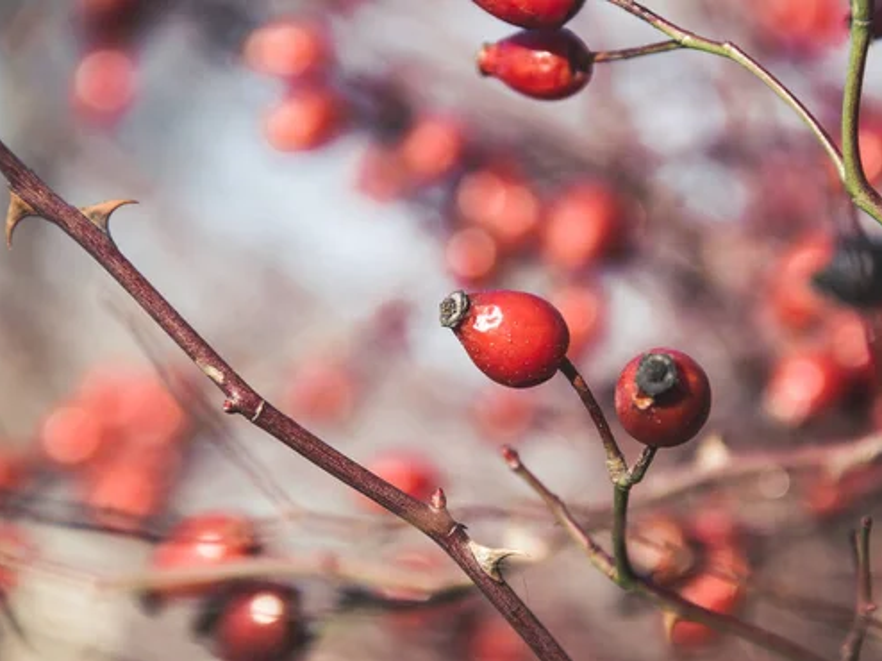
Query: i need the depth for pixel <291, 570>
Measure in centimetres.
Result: 25.1 centimetres
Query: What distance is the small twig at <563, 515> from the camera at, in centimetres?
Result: 20.9 centimetres
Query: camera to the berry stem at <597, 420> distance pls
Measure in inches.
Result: 7.5 inches
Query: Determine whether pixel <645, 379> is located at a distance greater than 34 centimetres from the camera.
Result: no
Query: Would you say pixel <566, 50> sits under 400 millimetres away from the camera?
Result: yes
